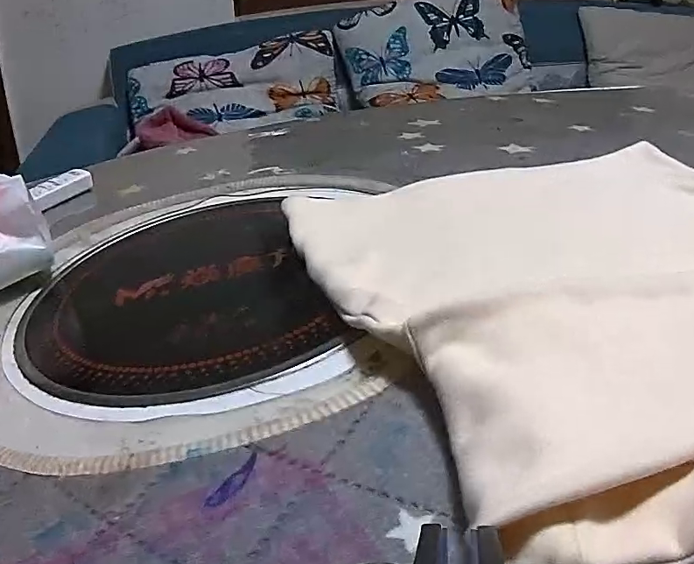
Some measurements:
Distance from camera: which is greater, the round dark cooktop located at (174,327) or the cream garment located at (629,327)? the round dark cooktop
From the viewpoint of this shot, is the spot at pixel (441,80) under 90 centimetres away? no
I wonder if the spot at pixel (87,385) is further away from the camera than the spot at pixel (227,100). no
